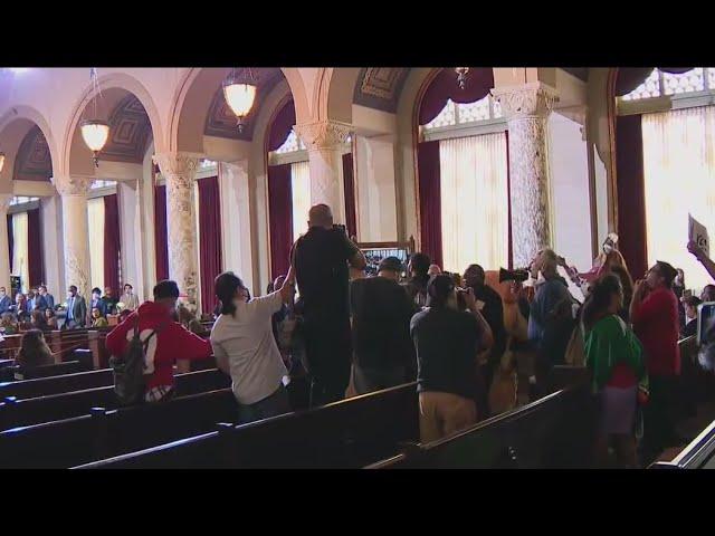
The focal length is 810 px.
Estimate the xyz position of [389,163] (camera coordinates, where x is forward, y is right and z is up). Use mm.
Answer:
(14078, 553, 1816)

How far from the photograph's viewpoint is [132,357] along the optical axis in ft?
14.6

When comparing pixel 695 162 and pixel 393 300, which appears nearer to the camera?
pixel 393 300

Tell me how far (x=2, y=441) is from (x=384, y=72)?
10.4 m

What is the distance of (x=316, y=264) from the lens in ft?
14.1

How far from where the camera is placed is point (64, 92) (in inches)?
627

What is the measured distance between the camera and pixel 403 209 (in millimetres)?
14156

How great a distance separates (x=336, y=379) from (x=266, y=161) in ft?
39.6

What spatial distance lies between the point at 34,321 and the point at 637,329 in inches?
391

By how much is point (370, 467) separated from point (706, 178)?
33.7 feet

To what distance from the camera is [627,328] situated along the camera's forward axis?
14.4 ft

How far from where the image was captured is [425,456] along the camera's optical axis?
123 inches

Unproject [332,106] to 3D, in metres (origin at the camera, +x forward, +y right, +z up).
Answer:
(11.45, -0.36, 2.28)

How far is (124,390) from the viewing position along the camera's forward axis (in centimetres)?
457

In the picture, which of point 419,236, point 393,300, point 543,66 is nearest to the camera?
point 543,66

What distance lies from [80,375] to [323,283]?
344 centimetres

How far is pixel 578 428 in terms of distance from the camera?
15.6 feet

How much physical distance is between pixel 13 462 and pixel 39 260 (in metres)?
18.2

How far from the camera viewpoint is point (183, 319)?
837 cm

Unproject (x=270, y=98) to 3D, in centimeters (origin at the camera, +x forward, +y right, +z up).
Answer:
(1587, -170, 332)

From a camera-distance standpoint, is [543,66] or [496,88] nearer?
[543,66]

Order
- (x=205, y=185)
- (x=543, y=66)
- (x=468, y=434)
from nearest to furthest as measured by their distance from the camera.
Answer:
(x=543, y=66), (x=468, y=434), (x=205, y=185)

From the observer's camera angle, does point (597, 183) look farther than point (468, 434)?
Yes
